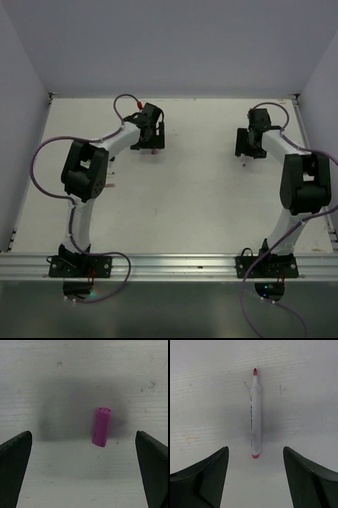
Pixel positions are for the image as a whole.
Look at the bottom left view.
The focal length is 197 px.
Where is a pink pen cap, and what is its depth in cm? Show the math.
Position in the image: (102, 426)
Edge pixels: (98, 446), (103, 407)
Apparent size = sqrt((103 - 98)^2 + (446 - 407)^2) = 39 px
Actual size: about 3.3 cm
Depth = focal length * actual size / apparent size = 197 * 3.3 / 39 = 16.7 cm
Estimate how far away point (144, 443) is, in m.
0.12
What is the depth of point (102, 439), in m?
0.16
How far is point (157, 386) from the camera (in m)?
0.16
